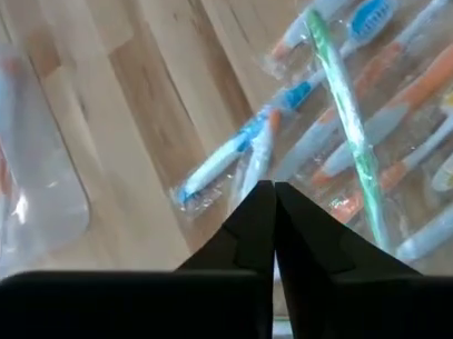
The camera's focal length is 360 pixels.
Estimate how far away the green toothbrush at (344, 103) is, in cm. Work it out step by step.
Real size ~ 14.6 cm
Edges: (316, 11), (390, 249)
Apparent size = sqrt((390 - 316)**2 + (249 - 11)**2) = 249 px
Distance = focal length * real size / apparent size = 360 * 14.6 / 249 = 21.1 cm
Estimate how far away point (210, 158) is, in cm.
24.4
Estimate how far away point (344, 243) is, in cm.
6.9
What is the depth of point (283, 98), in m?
0.227
